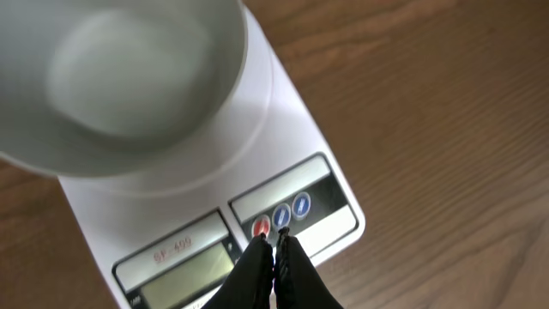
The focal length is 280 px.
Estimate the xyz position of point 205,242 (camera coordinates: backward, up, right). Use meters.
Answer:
(-0.165, -0.052, -0.042)

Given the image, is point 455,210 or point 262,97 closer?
point 262,97

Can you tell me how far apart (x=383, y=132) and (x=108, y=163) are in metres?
0.181

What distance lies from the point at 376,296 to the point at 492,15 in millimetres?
257

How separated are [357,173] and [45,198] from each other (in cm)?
21.0

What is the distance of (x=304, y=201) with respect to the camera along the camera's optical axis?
0.177 m

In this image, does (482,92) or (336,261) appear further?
(482,92)

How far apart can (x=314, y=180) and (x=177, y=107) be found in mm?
94

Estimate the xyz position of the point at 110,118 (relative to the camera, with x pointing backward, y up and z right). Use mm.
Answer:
(-153, 20, -92)

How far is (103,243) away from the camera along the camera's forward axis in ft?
0.515

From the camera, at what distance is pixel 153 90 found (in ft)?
0.519

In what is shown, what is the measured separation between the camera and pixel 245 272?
6.9 cm

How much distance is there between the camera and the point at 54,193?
0.179m

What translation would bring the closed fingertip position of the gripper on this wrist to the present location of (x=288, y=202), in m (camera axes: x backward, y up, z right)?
(-0.080, 0.004, 0.009)

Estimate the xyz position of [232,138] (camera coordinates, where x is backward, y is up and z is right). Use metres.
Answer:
(-0.170, 0.010, -0.027)

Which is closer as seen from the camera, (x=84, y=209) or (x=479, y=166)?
(x=84, y=209)

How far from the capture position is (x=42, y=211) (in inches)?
6.95

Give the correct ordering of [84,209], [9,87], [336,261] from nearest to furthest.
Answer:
[9,87] → [84,209] → [336,261]

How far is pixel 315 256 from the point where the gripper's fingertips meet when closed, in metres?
0.090

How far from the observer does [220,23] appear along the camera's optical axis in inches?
5.71

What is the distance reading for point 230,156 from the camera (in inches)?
6.75

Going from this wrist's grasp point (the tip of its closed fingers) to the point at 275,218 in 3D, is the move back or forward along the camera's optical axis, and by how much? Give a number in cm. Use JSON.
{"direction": "forward", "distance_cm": 7.8}

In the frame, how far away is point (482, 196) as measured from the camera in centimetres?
21.2

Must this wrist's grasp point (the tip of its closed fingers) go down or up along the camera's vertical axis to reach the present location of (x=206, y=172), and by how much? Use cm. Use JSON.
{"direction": "up", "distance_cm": 2.3}

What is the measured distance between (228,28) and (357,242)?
0.159 metres

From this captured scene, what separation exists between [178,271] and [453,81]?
0.248 meters

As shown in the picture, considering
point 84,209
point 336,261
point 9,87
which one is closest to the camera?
point 9,87
